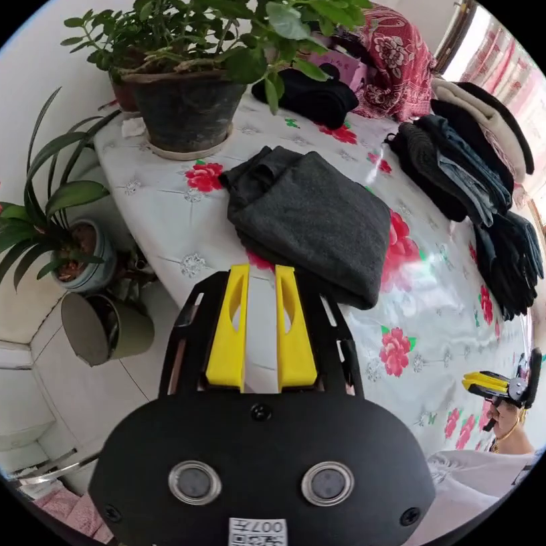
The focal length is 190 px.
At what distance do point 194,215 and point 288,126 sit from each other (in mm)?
362

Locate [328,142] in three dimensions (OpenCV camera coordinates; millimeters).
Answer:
(150, -340, 410)

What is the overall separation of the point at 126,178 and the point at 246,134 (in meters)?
0.275

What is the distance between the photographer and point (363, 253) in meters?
0.238

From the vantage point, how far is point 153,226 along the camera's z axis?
24.7 centimetres

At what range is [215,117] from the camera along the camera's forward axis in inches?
8.87

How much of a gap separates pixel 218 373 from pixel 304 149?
457mm

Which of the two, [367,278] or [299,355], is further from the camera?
[367,278]

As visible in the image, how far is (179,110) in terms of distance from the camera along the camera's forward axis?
0.621 ft

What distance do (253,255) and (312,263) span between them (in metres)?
0.084

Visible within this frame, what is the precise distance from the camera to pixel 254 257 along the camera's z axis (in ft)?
0.862

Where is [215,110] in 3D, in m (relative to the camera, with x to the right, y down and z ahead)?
(-0.084, -0.243, 0.210)

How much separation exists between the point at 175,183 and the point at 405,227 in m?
0.489

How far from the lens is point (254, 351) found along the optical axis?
223 mm

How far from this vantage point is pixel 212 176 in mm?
297

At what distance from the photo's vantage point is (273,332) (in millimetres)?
234

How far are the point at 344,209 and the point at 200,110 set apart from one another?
0.855 ft

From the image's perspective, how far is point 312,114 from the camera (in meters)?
0.421

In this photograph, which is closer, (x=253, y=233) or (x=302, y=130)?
(x=253, y=233)

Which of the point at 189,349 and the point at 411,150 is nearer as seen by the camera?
the point at 189,349

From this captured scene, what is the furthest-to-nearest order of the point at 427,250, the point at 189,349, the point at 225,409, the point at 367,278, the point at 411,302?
the point at 427,250
the point at 411,302
the point at 367,278
the point at 189,349
the point at 225,409

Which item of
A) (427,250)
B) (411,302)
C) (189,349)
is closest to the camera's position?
(189,349)

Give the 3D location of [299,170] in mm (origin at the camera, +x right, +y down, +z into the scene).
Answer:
(42, -157, 263)
